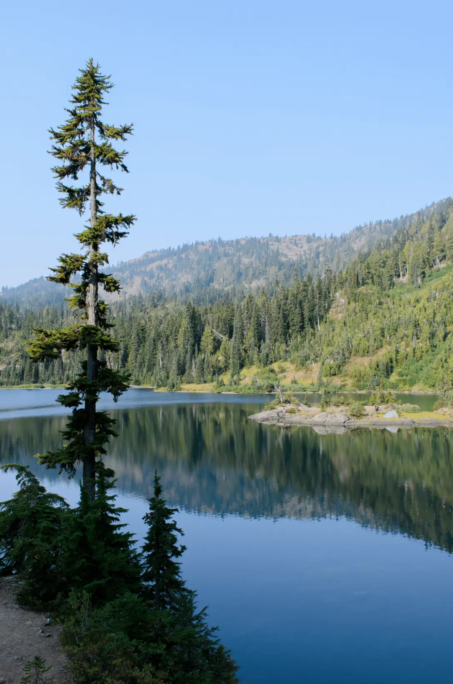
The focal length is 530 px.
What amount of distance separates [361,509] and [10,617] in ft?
87.3

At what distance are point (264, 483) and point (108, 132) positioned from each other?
31011 millimetres

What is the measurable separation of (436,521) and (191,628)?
23969mm

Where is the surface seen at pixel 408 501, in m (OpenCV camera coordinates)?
(12.66, 11.15, 36.91)

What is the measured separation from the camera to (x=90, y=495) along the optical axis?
62.2ft

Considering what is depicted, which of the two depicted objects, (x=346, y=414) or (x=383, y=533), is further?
(x=346, y=414)

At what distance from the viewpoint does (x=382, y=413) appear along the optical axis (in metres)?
79.3

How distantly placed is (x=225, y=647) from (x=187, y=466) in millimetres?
31680

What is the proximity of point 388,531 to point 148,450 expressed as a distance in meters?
31.4

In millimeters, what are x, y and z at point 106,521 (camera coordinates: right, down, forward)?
(-3499, 5228, 15489)

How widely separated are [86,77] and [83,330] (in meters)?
10.2

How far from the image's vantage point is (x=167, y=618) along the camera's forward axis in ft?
43.2

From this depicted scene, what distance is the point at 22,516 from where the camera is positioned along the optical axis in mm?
17628

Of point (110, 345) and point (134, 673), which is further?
point (110, 345)

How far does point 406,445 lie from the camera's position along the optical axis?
57754 mm

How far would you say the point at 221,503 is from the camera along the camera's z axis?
3833 cm

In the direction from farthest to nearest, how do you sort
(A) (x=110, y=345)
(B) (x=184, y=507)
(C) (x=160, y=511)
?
(B) (x=184, y=507) → (A) (x=110, y=345) → (C) (x=160, y=511)

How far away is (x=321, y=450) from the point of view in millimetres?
57144

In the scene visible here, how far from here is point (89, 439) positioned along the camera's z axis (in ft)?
64.5

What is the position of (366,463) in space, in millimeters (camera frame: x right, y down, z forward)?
(13091, 11377, 49621)

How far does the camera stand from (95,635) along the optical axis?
36.3 ft

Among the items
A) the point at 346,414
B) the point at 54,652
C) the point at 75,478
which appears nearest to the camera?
the point at 54,652

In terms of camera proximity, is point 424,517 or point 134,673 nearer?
point 134,673
